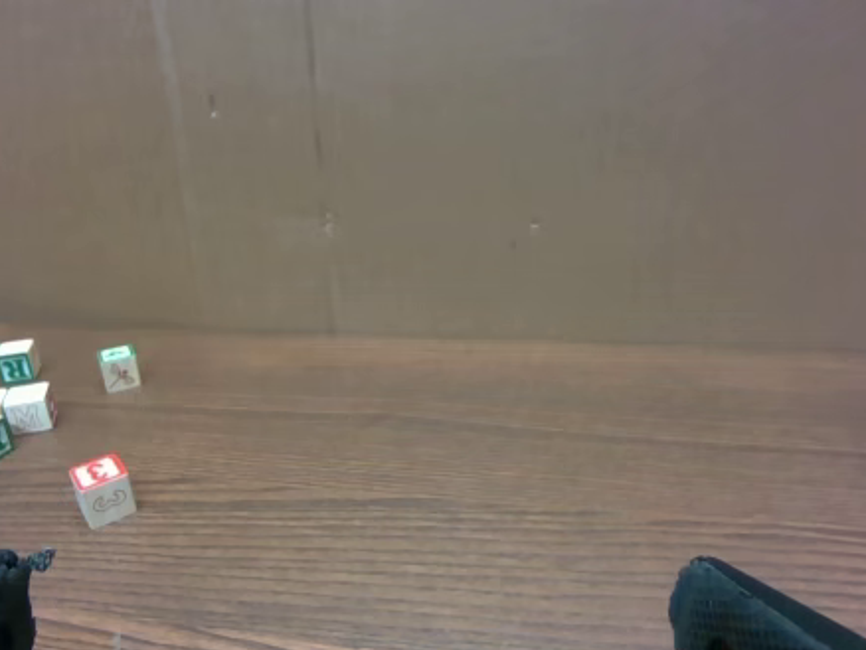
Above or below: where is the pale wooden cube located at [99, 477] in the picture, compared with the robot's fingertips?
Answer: above
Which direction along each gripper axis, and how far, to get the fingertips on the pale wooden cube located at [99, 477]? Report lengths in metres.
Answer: left 0.168 m, down 0.163 m, forward 0.255 m
